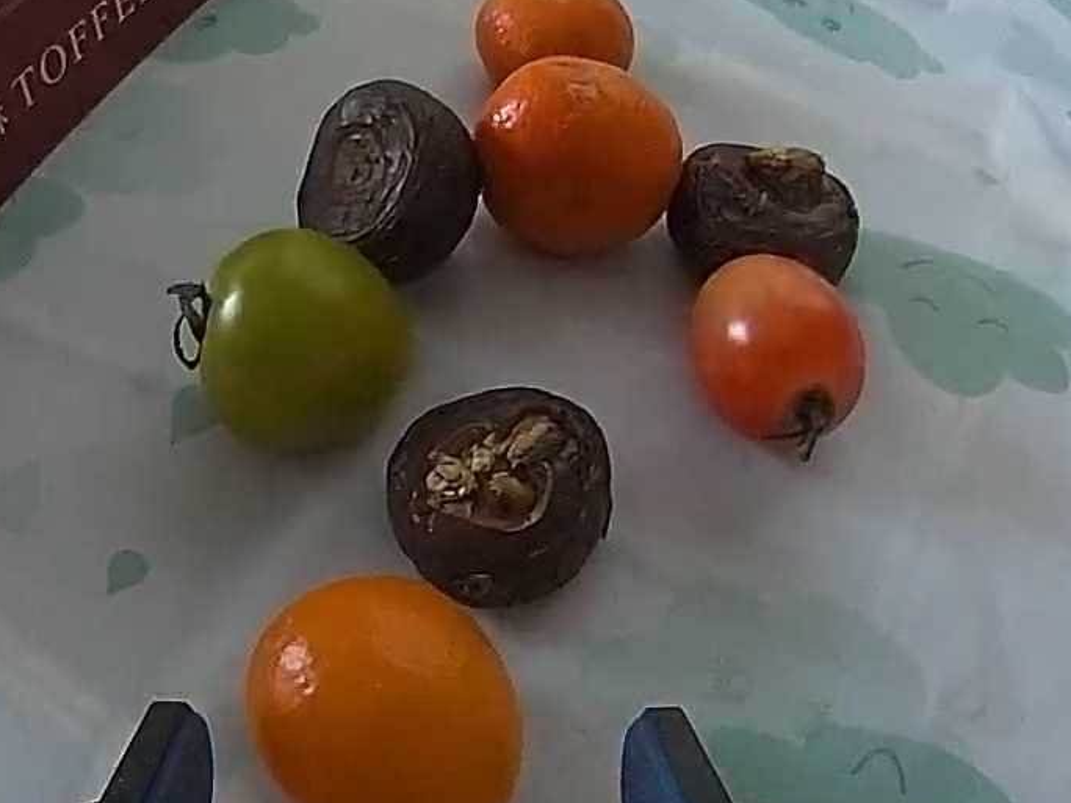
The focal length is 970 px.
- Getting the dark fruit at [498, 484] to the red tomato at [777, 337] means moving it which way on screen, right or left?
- right
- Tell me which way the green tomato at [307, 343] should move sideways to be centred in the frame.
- right
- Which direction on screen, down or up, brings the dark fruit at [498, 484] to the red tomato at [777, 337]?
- up
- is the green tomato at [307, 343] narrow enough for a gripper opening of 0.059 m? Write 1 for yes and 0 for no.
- 1
